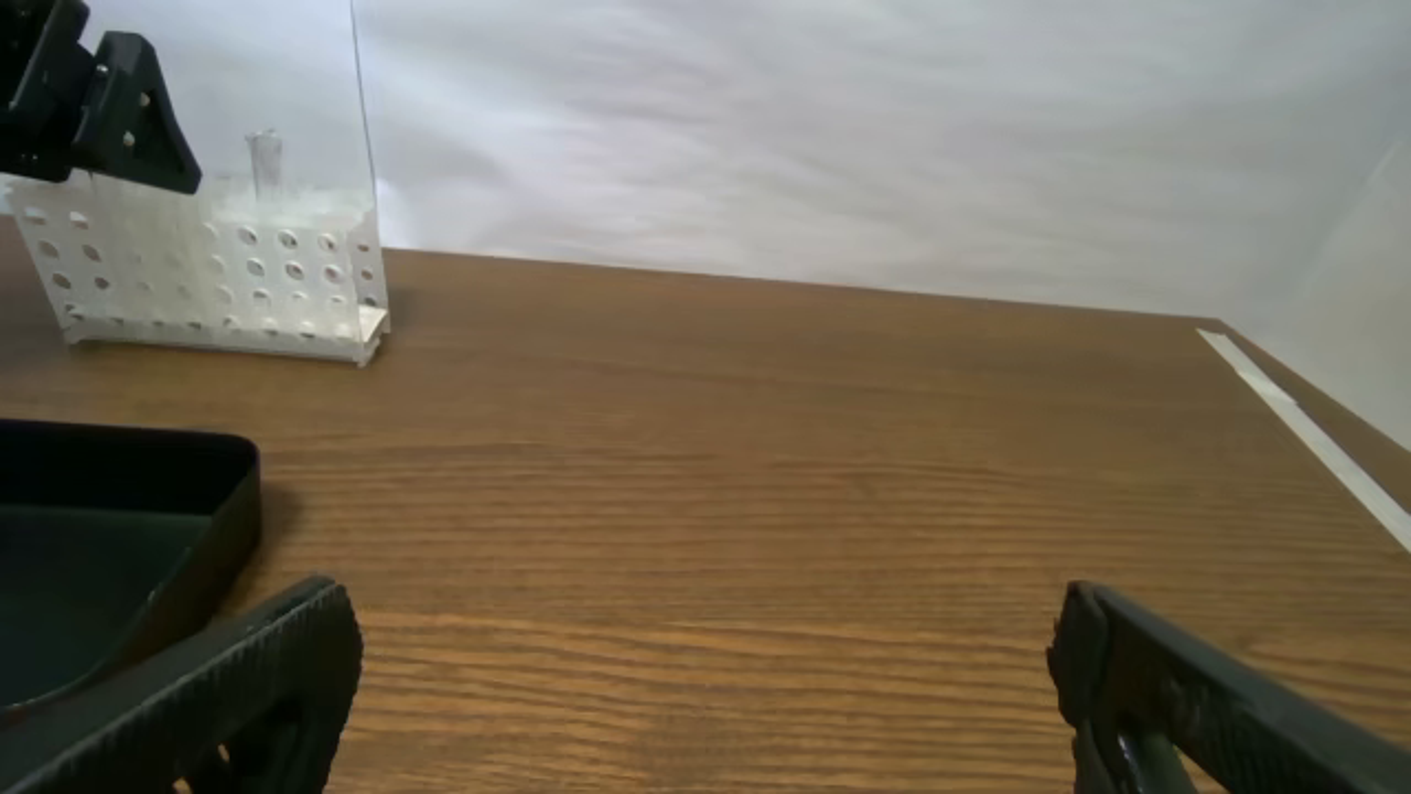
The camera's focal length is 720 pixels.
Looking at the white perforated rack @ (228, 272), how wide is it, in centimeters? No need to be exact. Close to 10 cm.
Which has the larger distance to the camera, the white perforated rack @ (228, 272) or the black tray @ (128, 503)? The white perforated rack, I'd say.
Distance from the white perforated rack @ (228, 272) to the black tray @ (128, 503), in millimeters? Best guess: 154 mm.
